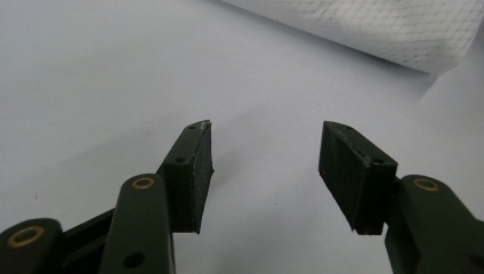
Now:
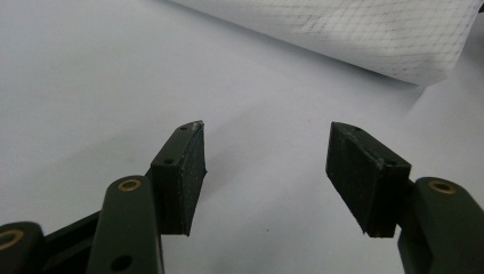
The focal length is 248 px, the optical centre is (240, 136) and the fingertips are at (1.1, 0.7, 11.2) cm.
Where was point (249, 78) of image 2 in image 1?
[258, 72]
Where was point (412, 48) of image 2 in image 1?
[423, 34]
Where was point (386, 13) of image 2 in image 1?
out of view
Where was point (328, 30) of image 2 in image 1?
[339, 16]
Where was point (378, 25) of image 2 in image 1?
[389, 11]
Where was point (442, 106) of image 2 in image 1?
[454, 95]
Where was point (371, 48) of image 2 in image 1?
[382, 35]
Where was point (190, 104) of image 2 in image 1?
[198, 102]
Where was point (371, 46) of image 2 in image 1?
[382, 32]
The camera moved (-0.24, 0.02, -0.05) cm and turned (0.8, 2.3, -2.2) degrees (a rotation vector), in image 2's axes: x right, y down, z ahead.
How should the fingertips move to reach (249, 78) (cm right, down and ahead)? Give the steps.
Match in image 1: (258, 72)
Lens distortion: small
Corrected for the turn = (258, 72) rotated by (-0.8, -2.3, 2.2) degrees = (250, 76)
Parallax in y = 76 - 78 = -2 px, too small to triangulate
Depth ≈ 16.4 cm
Right of the camera = (x - centre x) × depth / focal length = (249 - 240) × 16.4 / 248 = 0.6 cm
Down from the camera = (y - centre y) × depth / focal length = (78 - 136) × 16.4 / 248 = -3.8 cm
From the fingertips = (right, down, depth) - fingertips = (0.6, -3.8, 16.4) - (1.1, 0.7, 11.2) = (-0.5, -4.5, 5.2) cm
Between the fingers? no
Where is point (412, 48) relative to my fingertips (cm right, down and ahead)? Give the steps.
Match in image 1: (423, 34)
Lens distortion: small
Corrected for the turn = (423, 34) rotated by (-0.8, -2.3, 2.2) degrees = (411, 47)
Parallax in x = 411 - 412 = -1 px, too small to triangulate
Depth ≈ 17.2 cm
Right of the camera ≈ 12.1 cm
Down from the camera ≈ -6.2 cm
From the fingertips = (right, down, depth) - fingertips = (12.1, -6.2, 17.2) - (1.1, 0.7, 11.2) = (11.0, -6.9, 6.0) cm
Between the fingers? no
